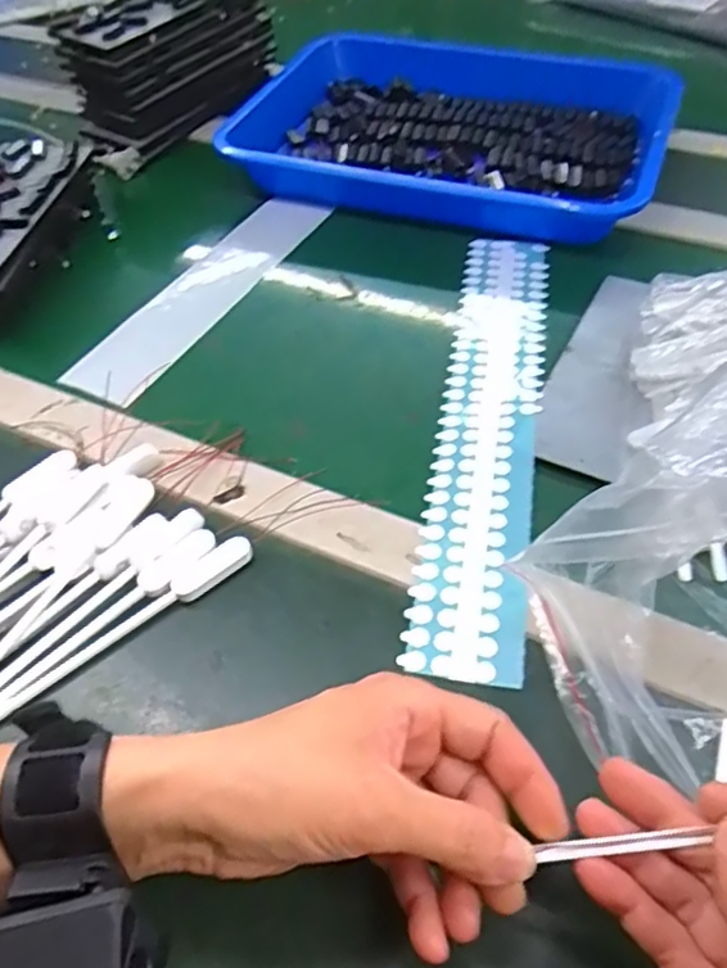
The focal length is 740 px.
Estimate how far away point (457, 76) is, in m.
0.650
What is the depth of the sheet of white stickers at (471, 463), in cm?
47.3
